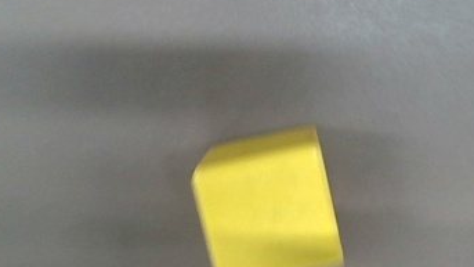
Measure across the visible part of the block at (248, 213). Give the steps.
True size ≈ 4.8 cm
Endpoints: (201, 224), (331, 196)
Size in the image = √((331 − 201)² + (224 − 196)²) = 133 px
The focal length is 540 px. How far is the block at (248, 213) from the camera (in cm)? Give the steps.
Depth = focal length × true size / size in the image = 540 × 4.8 / 133 = 19.5 cm
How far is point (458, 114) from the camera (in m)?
0.232
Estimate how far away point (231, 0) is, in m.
0.224
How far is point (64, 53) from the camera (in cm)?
22.7
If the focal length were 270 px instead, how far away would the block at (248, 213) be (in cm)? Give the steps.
Depth = focal length × true size / size in the image = 270 × 4.8 / 133 = 9.7 cm
